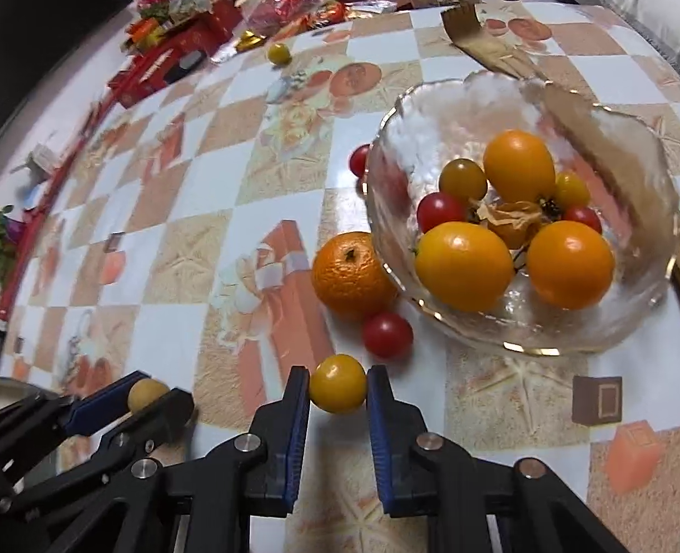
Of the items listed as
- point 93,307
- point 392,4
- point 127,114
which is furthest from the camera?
point 392,4

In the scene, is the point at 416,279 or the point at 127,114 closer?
the point at 416,279

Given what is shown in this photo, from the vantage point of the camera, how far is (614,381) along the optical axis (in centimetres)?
10.2

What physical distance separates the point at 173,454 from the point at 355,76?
11.32 inches

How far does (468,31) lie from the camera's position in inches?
8.61

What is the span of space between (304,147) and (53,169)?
1.85 meters

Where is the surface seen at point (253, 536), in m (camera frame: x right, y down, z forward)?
(-0.040, 0.118, 0.120)

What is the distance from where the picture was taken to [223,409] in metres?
0.15

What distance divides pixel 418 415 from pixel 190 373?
0.13m

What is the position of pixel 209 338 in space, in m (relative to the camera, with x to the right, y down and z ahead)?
(-0.071, 0.033, 0.174)

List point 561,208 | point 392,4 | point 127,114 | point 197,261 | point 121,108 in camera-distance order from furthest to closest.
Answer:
point 121,108 > point 392,4 > point 127,114 > point 197,261 > point 561,208

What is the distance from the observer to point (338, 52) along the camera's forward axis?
0.27 m

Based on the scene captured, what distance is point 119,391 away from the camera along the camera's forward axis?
5.69 inches

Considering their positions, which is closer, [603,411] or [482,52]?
[603,411]

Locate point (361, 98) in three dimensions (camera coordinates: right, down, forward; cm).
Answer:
(1.6, -12.8, 22.2)

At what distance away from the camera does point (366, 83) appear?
0.23 meters

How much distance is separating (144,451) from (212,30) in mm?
2638

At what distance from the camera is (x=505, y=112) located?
0.14 m

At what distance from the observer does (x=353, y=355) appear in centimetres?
14.5

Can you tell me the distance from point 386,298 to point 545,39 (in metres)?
0.28

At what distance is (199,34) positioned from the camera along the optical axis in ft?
5.67

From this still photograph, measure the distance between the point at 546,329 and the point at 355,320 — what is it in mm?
78

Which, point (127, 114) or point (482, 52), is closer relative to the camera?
point (482, 52)
